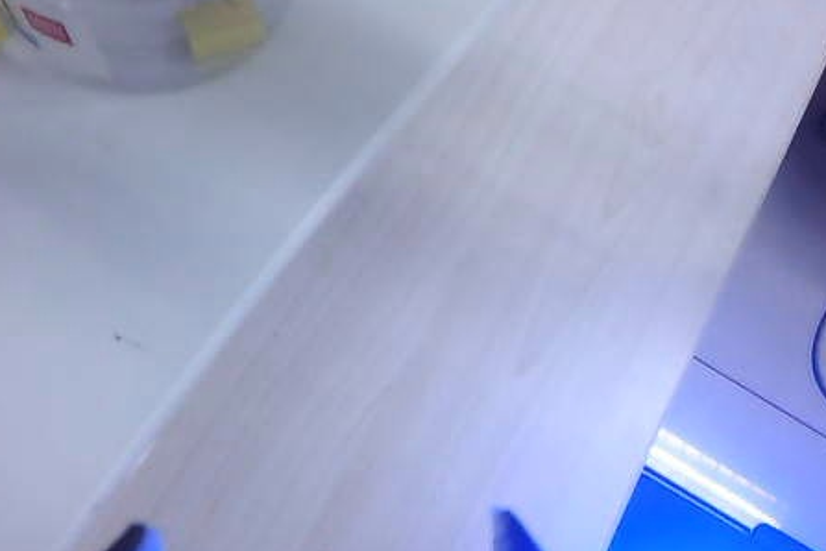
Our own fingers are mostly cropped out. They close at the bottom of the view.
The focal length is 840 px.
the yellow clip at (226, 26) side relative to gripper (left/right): left
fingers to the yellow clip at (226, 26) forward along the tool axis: 19.0 cm
